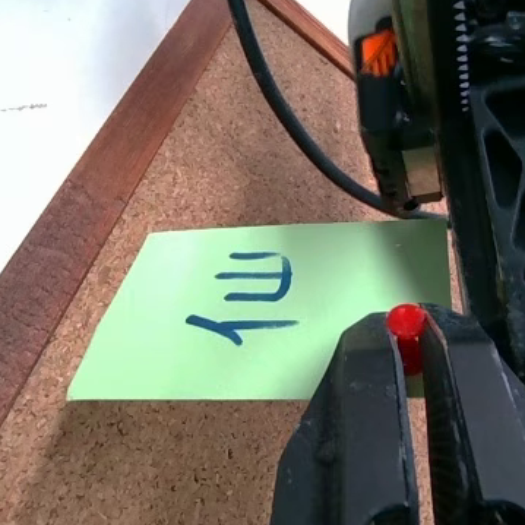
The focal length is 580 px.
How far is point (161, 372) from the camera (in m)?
0.128
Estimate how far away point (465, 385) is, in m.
0.072
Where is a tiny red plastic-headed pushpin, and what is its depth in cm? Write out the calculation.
Position in the image: (404, 322)
Endpoints: (406, 304), (406, 375)
Apparent span = 375 - 304 = 71 px
Actual span ≈ 1.1 cm
Depth = focal length × actual span / apparent span = 580 × 1.1 / 71 = 9.0 cm
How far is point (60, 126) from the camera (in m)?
0.176
